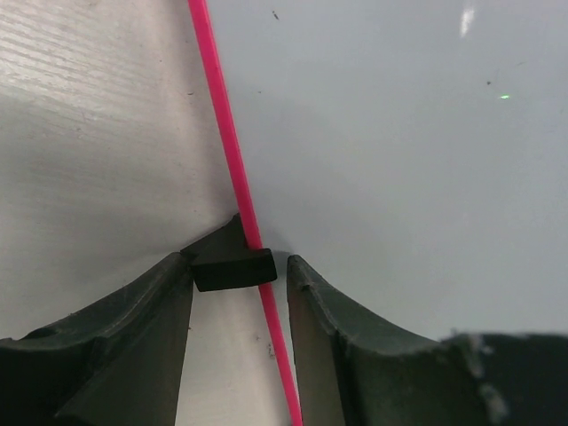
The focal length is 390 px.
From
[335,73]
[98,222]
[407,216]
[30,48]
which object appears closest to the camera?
[30,48]

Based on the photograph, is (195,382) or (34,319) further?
(195,382)

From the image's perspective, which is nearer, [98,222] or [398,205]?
[98,222]

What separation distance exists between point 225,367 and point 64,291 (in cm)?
8.9

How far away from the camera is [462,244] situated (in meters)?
0.203

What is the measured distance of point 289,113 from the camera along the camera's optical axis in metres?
0.168

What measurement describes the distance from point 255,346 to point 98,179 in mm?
115

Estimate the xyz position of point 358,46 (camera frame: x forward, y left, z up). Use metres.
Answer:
(0.171, -0.032, 0.072)

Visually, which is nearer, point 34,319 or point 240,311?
point 34,319

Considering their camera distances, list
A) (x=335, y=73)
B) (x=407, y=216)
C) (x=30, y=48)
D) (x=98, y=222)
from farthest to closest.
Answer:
(x=407, y=216)
(x=335, y=73)
(x=98, y=222)
(x=30, y=48)

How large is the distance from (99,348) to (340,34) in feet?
0.509

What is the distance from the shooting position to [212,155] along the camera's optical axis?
0.159 meters

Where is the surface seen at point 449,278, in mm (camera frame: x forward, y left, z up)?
(207, -85, -34)

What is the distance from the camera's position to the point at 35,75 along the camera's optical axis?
4.53 inches

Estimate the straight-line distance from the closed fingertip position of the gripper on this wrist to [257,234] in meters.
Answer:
0.019

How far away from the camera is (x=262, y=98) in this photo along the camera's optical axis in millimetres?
162

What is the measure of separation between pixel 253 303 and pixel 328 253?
4.5cm

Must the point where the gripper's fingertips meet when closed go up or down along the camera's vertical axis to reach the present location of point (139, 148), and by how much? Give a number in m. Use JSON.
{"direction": "up", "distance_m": 0.043}

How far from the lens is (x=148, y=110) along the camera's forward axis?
0.456ft

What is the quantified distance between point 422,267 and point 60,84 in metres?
0.180

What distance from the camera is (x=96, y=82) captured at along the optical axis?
0.414 ft

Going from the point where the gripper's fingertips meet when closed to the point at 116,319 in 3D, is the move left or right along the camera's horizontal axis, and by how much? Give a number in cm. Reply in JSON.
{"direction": "left", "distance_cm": 1.8}

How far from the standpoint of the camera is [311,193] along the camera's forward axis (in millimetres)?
177

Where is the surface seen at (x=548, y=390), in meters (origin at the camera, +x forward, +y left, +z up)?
(0.032, -0.021, -0.014)

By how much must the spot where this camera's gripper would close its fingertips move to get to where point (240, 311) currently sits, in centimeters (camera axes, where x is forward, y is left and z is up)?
(3.8, 0.3, -2.9)

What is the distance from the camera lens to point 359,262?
0.636 feet

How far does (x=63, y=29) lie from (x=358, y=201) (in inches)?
5.35
